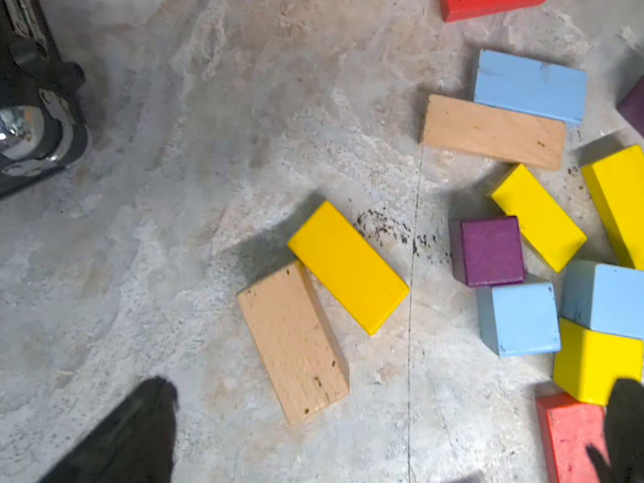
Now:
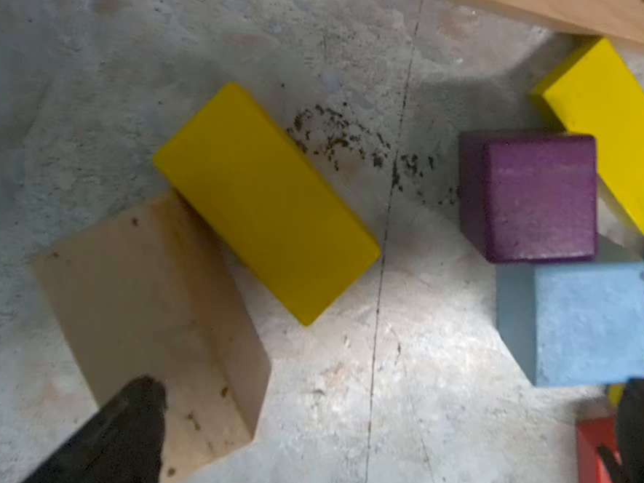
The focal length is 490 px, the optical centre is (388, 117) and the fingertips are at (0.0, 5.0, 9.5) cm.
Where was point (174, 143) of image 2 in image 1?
[298, 233]
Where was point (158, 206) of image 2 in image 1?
[295, 266]
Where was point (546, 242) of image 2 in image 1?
[497, 274]
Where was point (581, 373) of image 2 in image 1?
[524, 347]
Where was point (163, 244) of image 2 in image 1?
[301, 283]
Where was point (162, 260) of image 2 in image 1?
[301, 291]
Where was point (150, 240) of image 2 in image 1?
[295, 280]
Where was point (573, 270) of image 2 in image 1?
[512, 288]
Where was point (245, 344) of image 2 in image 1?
[338, 347]
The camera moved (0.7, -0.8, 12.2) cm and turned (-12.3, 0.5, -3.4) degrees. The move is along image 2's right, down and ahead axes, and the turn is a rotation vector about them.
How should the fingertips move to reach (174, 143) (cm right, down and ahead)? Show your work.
Same point in image 1: (298, 233)
Lens distortion: small
Corrected for the turn = (298, 233) rotated by (12.3, -0.5, 3.4) degrees = (292, 120)
Shift in x = 292 − 174 = 118 px
Pixels from centre = 292 − 388 = -96 px
Depth = (focal length × move right − pixels from centre × move ahead) / shift = (490 × 0.7 − (-96) × 12.2) / 118 = (343 − (-1171.2)) / 118 = 1514.2 / 118 = 12.8 cm
Right of the camera = (x − centre x) × depth / focal length = (174 − 388) × 12.8 / 490 = -5.6 cm
Down from the camera = (y − centre y) × depth / focal length = (143 − 117) × 12.8 / 490 = 0.7 cm
Offset = (right, down, depth) − fingertips = (-5.6, 0.7, 12.8) − (0.0, 5.0, 9.5) = (-5.6, -4.3, 3.3) cm
Between the fingers? no
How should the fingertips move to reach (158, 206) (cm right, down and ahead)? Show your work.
Same point in image 1: (295, 266)
Lens distortion: small
Corrected for the turn = (295, 266) rotated by (12.3, -0.5, 3.4) degrees = (289, 151)
Shift in x = 289 − 158 = 131 px
Pixels from centre = 289 − 388 = -99 px
Depth = (focal length × move right − pixels from centre × move ahead) / shift = (490 × 0.7 − (-99) × 12.2) / 131 = (343 − (-1207.8)) / 131 = 1550.8 / 131 = 11.8 cm
Right of the camera = (x − centre x) × depth / focal length = (158 − 388) × 11.8 / 490 = -5.5 cm
Down from the camera = (y − centre y) × depth / focal length = (206 − 117) × 11.8 / 490 = 2.1 cm
Offset = (right, down, depth) − fingertips = (-5.5, 2.1, 11.8) − (0.0, 5.0, 9.5) = (-5.5, -2.9, 2.3) cm
Between the fingers? no
